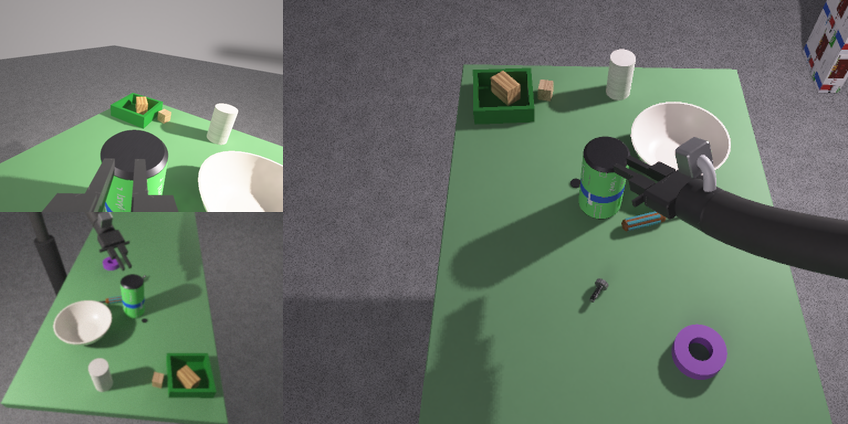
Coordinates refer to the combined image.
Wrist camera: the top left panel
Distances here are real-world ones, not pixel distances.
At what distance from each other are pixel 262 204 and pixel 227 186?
0.157 feet

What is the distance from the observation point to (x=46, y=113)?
172.0 centimetres

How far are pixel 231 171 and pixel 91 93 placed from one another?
2130mm

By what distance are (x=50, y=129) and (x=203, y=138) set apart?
148.1 centimetres

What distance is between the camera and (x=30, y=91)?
2.168 m

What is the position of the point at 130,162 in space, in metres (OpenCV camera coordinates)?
(-0.009, 0.049, 0.143)

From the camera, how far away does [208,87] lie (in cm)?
264.6

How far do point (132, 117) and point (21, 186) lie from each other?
0.782ft

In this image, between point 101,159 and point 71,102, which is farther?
point 71,102

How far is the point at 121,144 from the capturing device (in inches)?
6.40

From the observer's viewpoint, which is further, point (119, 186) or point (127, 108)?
point (127, 108)

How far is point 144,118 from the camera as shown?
1.254 feet

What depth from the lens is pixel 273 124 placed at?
173.6cm

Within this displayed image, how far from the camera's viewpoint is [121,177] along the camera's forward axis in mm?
133

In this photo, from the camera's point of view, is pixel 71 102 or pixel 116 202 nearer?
pixel 116 202

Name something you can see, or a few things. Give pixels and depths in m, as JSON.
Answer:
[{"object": "tray", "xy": [133, 116], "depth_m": 0.394}, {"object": "cylinder", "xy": [221, 123], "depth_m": 0.331}, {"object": "can", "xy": [124, 165], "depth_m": 0.139}, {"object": "block", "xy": [164, 116], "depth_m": 0.406}, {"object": "bowl", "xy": [241, 183], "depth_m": 0.257}]

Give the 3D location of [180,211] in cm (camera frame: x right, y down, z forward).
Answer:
(5.5, 14.6, 22.6)

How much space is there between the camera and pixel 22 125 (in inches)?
59.69
